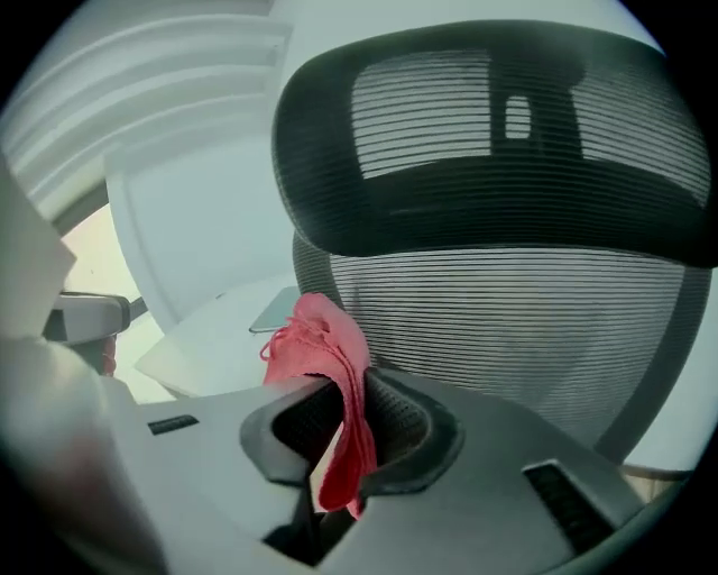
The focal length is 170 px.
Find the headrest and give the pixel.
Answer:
(494, 124)

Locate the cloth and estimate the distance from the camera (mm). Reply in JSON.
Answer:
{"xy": [328, 353], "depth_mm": 105}

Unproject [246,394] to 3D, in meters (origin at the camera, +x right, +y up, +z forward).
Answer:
(-0.049, -0.048, 0.058)

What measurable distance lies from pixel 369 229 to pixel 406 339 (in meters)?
0.11

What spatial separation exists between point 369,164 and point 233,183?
112.9cm

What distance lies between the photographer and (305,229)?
103 mm

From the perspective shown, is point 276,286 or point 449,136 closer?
point 449,136

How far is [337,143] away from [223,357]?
1.429ft

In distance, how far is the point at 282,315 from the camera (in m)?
0.38

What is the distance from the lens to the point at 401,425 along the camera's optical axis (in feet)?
0.22

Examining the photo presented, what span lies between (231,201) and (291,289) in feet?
2.49

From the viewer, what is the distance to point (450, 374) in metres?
0.14

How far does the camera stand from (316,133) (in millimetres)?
69

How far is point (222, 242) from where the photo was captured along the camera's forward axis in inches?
31.26

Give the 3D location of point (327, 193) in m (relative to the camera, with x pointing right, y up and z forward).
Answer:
(-0.018, 0.052, 0.089)

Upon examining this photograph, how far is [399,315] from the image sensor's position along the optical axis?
0.518 feet

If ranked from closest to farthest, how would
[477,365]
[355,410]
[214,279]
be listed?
[355,410], [477,365], [214,279]

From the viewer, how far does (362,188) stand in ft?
0.29

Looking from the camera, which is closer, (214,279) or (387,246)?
(387,246)
